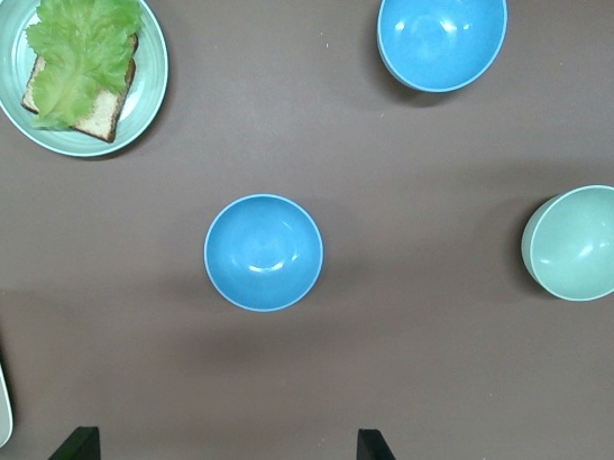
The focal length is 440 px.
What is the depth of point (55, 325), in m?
0.560
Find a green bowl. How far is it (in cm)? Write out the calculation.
Pixel: (567, 240)
Opposite edges: (567, 192), (567, 299)
Span in pixels = 299 − 192 = 107 px
Physical span ≈ 12.7 cm
Depth = focal length × physical span / span in pixels = 440 × 12.7 / 107 = 52.2 cm
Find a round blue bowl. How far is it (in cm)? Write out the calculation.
Pixel: (263, 241)
Opposite edges: (204, 253), (322, 253)
Span in pixels = 322 − 204 = 118 px
Physical span ≈ 13.4 cm
Depth = focal length × physical span / span in pixels = 440 × 13.4 / 118 = 50.0 cm
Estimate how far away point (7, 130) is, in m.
0.512
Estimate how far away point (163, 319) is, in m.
0.560
